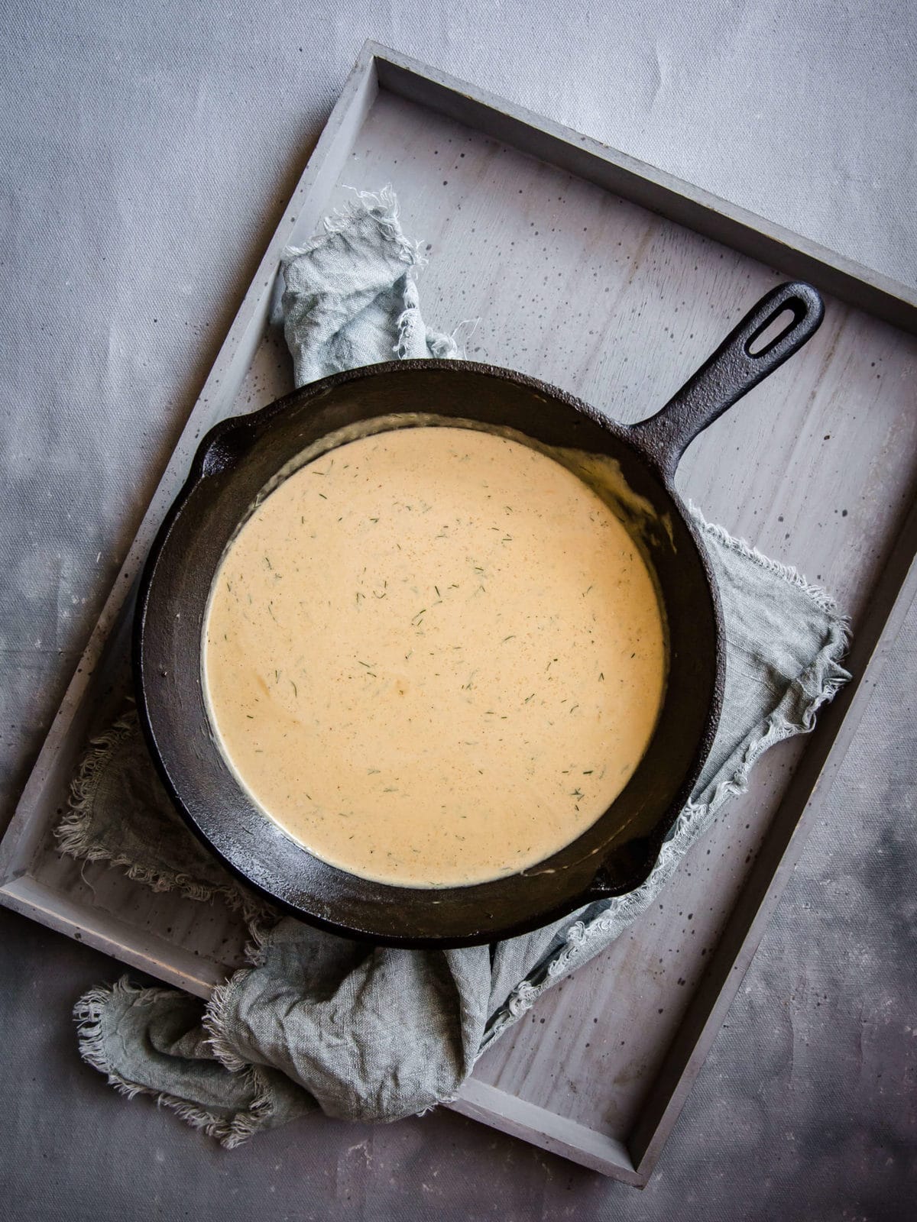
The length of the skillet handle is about 98 millimetres.
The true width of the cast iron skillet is 276 millimetres.
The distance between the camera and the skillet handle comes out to 487 millimetres.
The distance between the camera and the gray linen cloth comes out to 544 millimetres.
